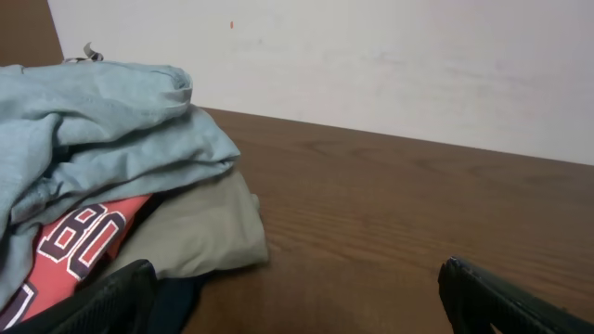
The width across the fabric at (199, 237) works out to 67 millimeters.
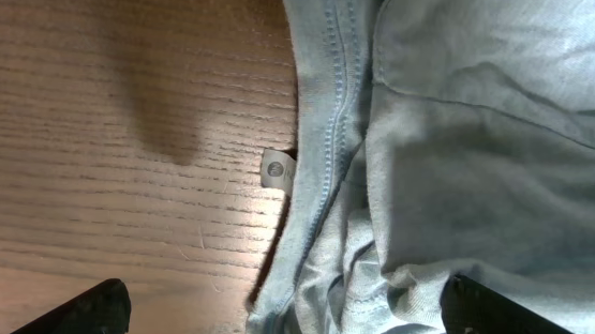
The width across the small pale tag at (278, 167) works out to 13 millimeters.
